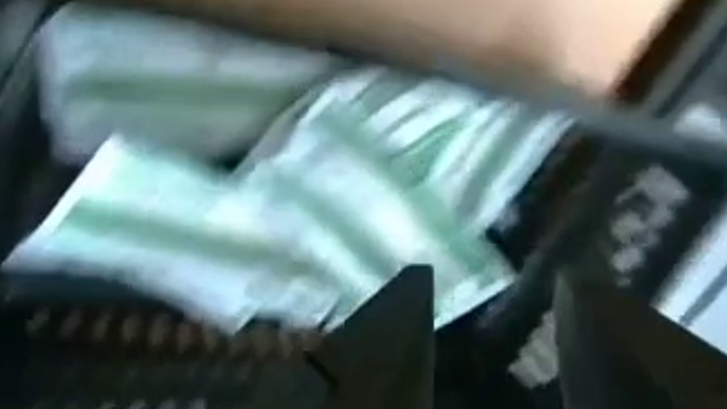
Prompt: Suppose the lens faces south horizontally: is the white packet at (162, 81) more to the east or west of the image centre?
[1] east
[2] west
Response: 1

Prompt: Laying a cloth over one half of the frame, right or left, which half leaves the part of the black basket at (72, 363) uncovered?
[1] right
[2] left
Response: 1

Prompt: Would telling the robot to swing its gripper rightward in the camera frame send it toward it or away from it, with respect to the white packet at (162, 81)?
[1] toward it
[2] away from it
Response: 2

